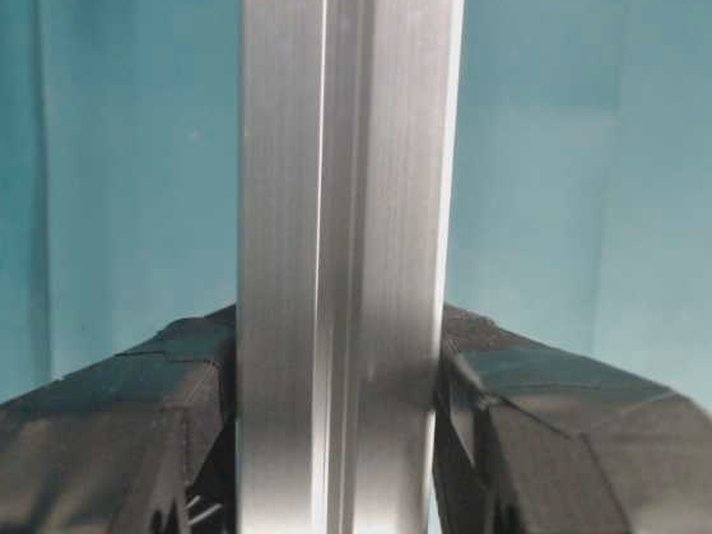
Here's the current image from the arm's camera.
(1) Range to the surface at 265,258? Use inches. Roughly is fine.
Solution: about 5 inches
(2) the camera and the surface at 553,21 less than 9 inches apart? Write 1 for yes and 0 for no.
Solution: 0
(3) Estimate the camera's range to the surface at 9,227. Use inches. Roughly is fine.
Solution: about 19 inches
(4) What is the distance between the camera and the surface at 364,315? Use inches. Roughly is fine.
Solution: about 5 inches
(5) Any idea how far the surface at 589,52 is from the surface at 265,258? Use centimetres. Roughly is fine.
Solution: about 40 centimetres
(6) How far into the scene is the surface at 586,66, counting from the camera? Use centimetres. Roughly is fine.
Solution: about 47 centimetres
